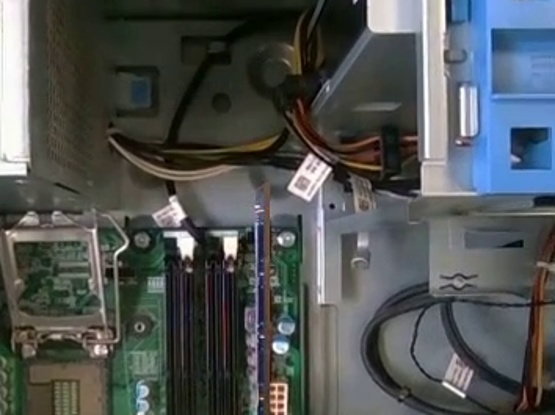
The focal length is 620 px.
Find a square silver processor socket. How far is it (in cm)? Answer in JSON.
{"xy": [65, 400], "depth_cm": 30.9}
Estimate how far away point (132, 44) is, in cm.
31.7
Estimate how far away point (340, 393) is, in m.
0.326
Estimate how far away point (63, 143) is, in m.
0.206
